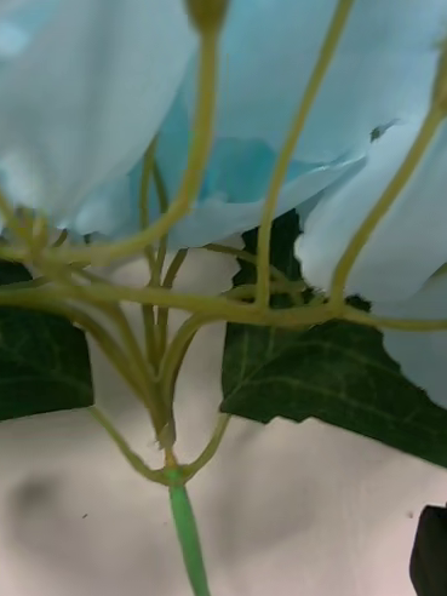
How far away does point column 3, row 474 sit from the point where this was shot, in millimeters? 116mm.
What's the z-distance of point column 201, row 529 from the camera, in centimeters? 12.4cm.
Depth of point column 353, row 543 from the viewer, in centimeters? 13.0cm.
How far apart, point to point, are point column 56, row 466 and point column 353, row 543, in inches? 3.2in.
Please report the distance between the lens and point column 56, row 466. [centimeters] 11.8cm.
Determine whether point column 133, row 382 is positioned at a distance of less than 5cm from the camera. No.
